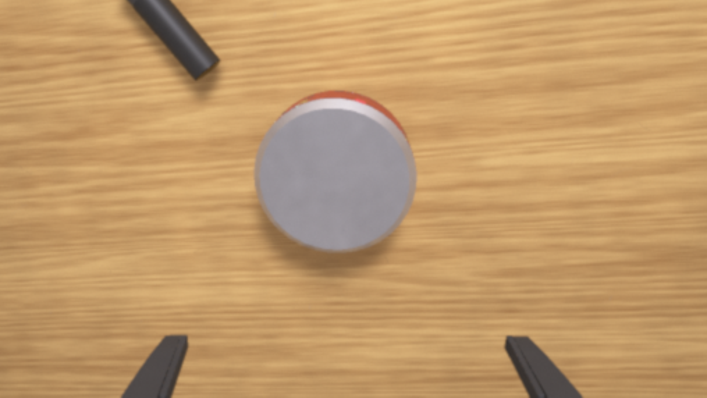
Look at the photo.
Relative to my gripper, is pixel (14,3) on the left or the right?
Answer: Left.
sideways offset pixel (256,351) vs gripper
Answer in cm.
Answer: Left: 4.9 cm.
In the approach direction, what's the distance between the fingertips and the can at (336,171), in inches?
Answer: 4.5 in.
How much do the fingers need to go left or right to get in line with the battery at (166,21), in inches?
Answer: Left: 3.4 in.
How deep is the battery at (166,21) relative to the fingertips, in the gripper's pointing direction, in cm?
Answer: 14.7 cm.
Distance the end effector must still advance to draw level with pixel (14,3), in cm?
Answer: 17.6 cm.
